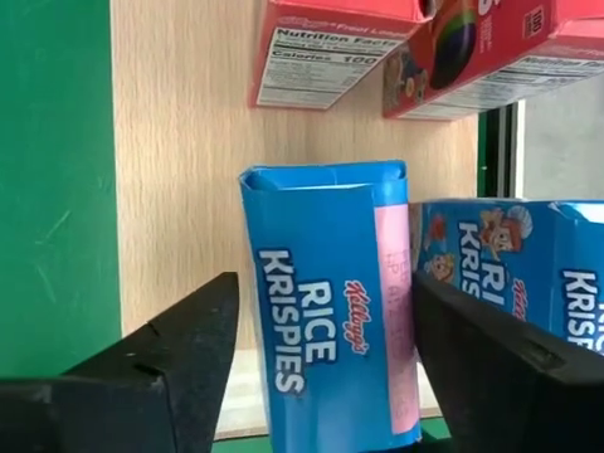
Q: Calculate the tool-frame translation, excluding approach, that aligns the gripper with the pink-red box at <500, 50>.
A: 2.1 inches right, 2.4 inches up
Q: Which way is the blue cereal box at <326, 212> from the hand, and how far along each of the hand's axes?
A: 0.1 inches left, 1.0 inches up, 0.4 inches back
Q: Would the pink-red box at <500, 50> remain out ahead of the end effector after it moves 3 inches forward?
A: No
